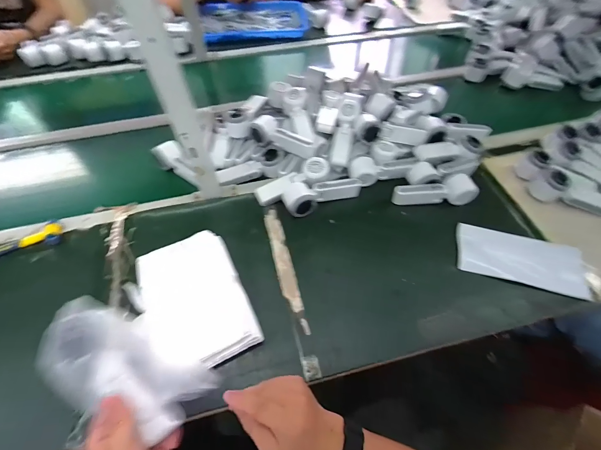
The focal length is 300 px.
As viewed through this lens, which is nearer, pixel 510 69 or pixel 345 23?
pixel 510 69

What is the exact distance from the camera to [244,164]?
0.707 meters

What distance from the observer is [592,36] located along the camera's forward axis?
2.869 ft

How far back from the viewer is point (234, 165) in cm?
71.0

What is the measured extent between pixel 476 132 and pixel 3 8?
1.811 m

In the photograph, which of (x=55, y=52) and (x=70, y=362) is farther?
(x=55, y=52)

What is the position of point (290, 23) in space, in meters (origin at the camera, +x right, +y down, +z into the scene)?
(-0.039, -0.806, 1.184)

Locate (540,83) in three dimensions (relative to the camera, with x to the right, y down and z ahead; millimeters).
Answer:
(709, -420, 881)

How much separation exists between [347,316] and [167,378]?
1.094ft

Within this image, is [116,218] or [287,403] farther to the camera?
[116,218]

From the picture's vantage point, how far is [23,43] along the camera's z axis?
104.2cm

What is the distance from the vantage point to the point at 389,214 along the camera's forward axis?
0.675 metres

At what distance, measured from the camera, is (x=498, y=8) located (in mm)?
1118

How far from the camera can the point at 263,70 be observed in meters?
1.160

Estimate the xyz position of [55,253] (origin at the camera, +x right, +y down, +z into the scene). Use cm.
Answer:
(-48.7, 5.7, 59.1)

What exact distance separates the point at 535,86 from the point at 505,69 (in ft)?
0.348

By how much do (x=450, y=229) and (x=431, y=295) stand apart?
151mm

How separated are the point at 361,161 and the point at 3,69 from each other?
4.277ft

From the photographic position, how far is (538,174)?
644 mm

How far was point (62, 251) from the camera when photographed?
23.51 inches

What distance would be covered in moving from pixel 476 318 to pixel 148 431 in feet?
1.720

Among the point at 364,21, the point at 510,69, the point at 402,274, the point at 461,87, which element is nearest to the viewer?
the point at 402,274

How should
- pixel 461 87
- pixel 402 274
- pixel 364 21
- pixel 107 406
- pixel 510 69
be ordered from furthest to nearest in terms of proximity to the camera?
1. pixel 364 21
2. pixel 461 87
3. pixel 510 69
4. pixel 402 274
5. pixel 107 406
